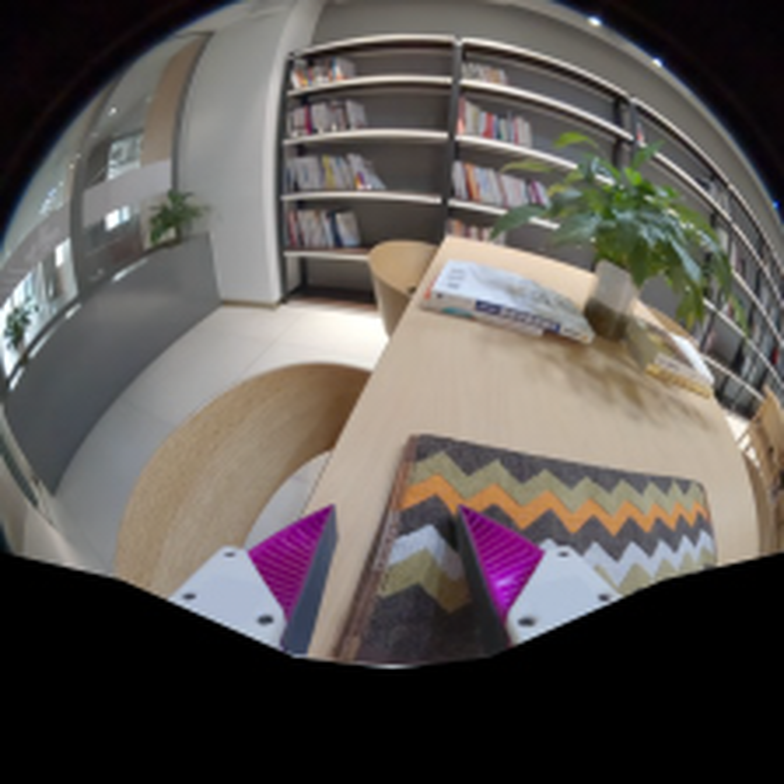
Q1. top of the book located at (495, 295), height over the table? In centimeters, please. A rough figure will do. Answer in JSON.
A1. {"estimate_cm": 4}

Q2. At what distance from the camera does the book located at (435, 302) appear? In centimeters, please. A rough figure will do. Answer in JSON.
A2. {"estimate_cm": 43}

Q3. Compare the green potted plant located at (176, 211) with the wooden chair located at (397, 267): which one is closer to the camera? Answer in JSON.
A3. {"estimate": "wooden chair"}

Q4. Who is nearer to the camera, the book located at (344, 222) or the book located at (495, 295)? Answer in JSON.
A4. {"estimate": "book located at (495, 295)"}

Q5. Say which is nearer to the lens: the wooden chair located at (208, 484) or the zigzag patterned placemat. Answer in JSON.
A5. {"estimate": "zigzag patterned placemat"}

